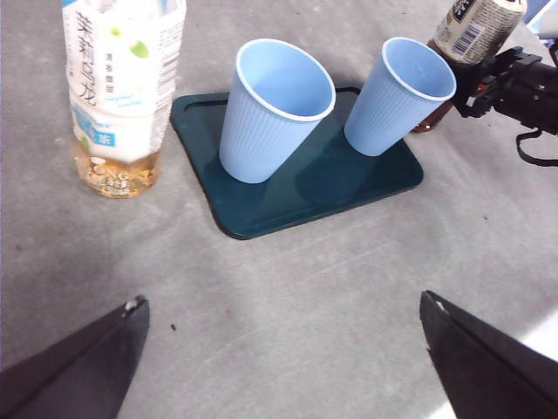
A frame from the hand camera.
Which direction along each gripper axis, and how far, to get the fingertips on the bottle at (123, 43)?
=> left: 0.084 meters, then up: 0.080 meters, then forward: 0.115 meters
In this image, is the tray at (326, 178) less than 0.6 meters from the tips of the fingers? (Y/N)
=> Y
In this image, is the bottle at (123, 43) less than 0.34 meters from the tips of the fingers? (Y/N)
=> Y
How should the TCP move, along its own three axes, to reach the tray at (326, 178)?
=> right: 0.042 meters, then down: 0.045 meters, then forward: 0.300 meters
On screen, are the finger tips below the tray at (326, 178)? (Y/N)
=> Y
